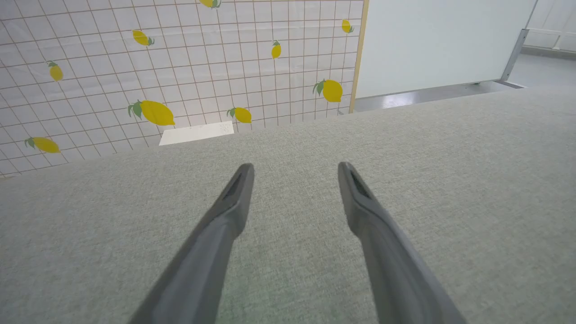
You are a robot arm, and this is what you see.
* **farther one between pixel (x=60, y=84) and pixel (x=372, y=66):** pixel (x=372, y=66)
* **pixel (x=357, y=69) z distance from camera:** 774 mm
* **point-to-point distance pixel (x=372, y=66)–pixel (x=357, y=69):** 276 mm
* **depth to pixel (x=236, y=68):** 662 mm
* **pixel (x=271, y=195) compared to pixel (x=407, y=124), nearer:** pixel (x=271, y=195)
* **point-to-point distance pixel (x=111, y=258)–pixel (x=236, y=68):** 618 mm
* **pixel (x=111, y=258) depth value:** 136 mm
* **pixel (x=60, y=84) distance from pixel (x=271, y=195):** 725 mm
